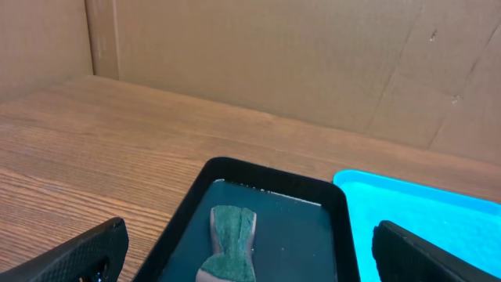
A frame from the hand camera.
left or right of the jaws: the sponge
left
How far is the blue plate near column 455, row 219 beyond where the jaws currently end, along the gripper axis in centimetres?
21.6
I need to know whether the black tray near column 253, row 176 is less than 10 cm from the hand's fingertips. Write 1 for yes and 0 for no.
0
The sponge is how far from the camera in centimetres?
23.0
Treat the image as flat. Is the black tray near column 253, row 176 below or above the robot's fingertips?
above
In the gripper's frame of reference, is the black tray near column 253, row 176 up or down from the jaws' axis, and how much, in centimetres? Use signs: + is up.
-13.0
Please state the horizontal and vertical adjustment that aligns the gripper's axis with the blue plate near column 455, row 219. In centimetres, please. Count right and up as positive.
30.5, -19.8
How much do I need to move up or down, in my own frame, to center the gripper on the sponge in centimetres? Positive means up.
-13.1
